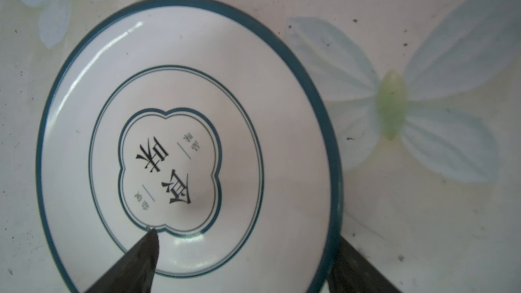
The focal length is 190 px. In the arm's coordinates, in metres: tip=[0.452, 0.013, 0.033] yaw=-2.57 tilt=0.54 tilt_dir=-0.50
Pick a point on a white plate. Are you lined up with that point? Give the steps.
White plate: at (188, 142)
Going straight down, the gripper lands at: (245, 227)
Gap right in the picture ≈ -0.036 m
Gap up in the picture ≈ 0.044 m
Picture right, in the arm's axes = (cos(yaw), sin(yaw)) = (cos(-2.57), sin(-2.57)) = (-0.841, -0.541)
Picture up, in the arm's axes = (-sin(yaw), cos(yaw)) = (0.541, -0.841)
Move = gap right * picture right + gap up * picture up = -0.036 * (-0.841, -0.541) + 0.044 * (0.541, -0.841) = (0.054, -0.018) m
New position = tip + move = (0.452, 0.013) + (0.054, -0.018) = (0.506, -0.005) m
Distance to move = sqrt(0.054^2 + (-0.018)^2) = 0.057 m
Lined up (within 0.02 m)? 0.057 >= 0.02, so no
